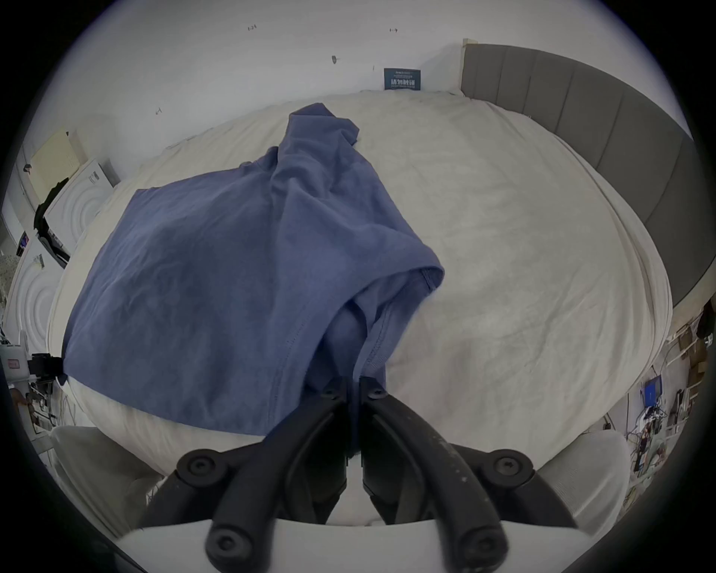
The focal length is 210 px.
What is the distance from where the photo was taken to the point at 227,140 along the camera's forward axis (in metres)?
0.38

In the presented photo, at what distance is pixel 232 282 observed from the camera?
165mm

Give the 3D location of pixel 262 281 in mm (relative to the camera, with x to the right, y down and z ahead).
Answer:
(-78, -5, 161)

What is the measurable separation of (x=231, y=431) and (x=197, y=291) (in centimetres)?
12.8

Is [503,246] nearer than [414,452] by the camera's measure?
No

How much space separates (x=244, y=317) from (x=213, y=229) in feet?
0.39

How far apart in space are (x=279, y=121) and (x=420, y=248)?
52.8cm

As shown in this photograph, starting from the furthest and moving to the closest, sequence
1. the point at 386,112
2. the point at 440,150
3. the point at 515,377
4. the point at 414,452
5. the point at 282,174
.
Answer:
the point at 386,112, the point at 440,150, the point at 282,174, the point at 515,377, the point at 414,452

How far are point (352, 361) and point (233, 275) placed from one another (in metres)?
0.13

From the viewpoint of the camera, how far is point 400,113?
0.35 m

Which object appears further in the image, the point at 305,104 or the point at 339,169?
the point at 305,104

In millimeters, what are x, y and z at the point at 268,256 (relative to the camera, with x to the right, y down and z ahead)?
(-78, -27, 172)

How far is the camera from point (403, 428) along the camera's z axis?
0.06 m

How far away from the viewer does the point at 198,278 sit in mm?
168

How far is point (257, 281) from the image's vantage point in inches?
6.41

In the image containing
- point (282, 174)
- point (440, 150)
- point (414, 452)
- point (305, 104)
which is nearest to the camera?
point (414, 452)

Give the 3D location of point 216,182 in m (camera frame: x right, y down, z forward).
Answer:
(-0.213, -0.158, 0.247)

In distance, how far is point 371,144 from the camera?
265mm

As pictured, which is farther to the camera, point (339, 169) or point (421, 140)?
point (421, 140)

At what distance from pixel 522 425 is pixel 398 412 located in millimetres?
113

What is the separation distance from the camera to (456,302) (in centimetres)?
14.2

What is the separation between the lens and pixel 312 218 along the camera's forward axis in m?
0.17

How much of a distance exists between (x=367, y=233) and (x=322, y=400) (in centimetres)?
11.7
